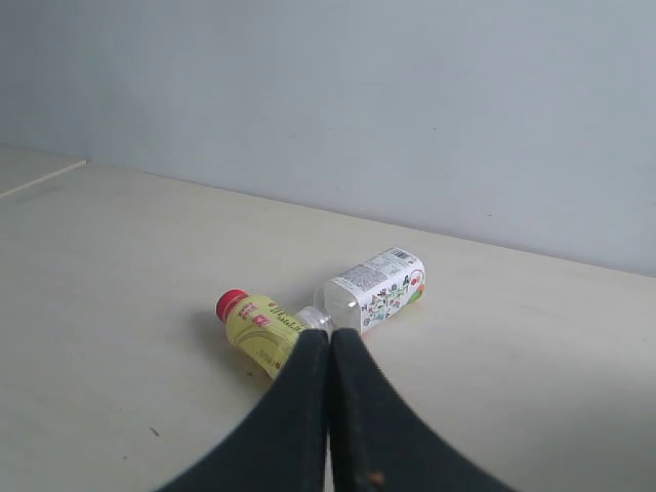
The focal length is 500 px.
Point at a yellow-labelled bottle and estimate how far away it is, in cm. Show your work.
Position in the image: (260, 328)
Edges: (239, 347), (275, 303)
Apparent size = sqrt((275 - 239)**2 + (347 - 303)**2) = 57 px
Actual size ~ 5.8 cm
Distance from the camera = focal length * actual size / apparent size = 500 * 5.8 / 57 = 50.9 cm
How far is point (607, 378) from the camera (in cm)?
52.6
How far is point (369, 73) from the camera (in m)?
0.74
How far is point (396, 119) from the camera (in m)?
0.75
